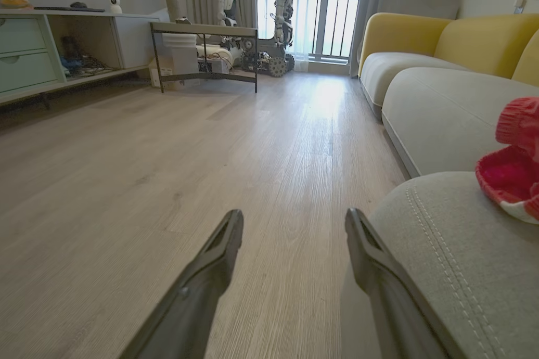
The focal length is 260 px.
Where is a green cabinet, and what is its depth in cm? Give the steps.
Pixel: (5, 66)
Endpoints: (5, 57), (11, 90)
Size in pixels = sqrt((11 - 5)^2 + (90 - 57)^2) = 34 px
Real size ≈ 14.6 cm
Distance from the camera = focal length * real size / size in pixels = 260 * 14.6 / 34 = 111.6 cm
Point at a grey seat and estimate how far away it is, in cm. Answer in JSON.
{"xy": [453, 258], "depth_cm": 19.4}
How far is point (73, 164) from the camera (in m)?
0.96
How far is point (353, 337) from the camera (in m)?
0.29
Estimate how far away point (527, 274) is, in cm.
16.2
